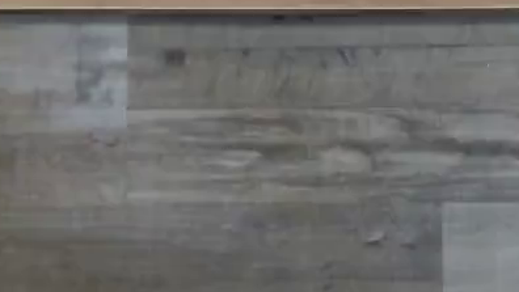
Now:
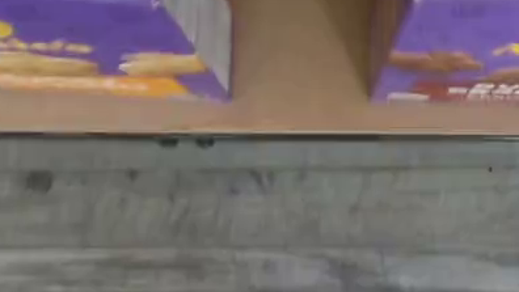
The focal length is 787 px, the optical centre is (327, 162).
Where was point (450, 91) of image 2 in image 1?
out of view
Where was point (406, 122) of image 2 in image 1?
out of view
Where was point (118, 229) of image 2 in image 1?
[236, 94]
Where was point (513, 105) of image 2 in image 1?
out of view
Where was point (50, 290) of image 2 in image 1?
[185, 139]
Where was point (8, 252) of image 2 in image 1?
[153, 111]
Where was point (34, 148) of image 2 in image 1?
[171, 32]
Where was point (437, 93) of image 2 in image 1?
out of view
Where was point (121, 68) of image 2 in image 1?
out of view
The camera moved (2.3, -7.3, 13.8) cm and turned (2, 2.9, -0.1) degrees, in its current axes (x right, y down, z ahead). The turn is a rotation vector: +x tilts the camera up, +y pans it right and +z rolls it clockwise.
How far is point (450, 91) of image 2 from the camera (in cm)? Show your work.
Same point in image 1: out of view, so can't triangulate
Depth by eye ≈ 36.9 cm
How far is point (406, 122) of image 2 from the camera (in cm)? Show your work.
Same point in image 1: out of view, so can't triangulate
Depth by eye ≈ 42.0 cm
